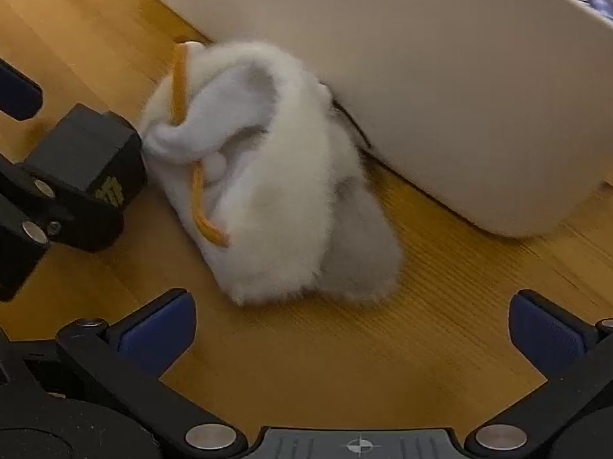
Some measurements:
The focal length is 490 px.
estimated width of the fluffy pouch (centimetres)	6.8
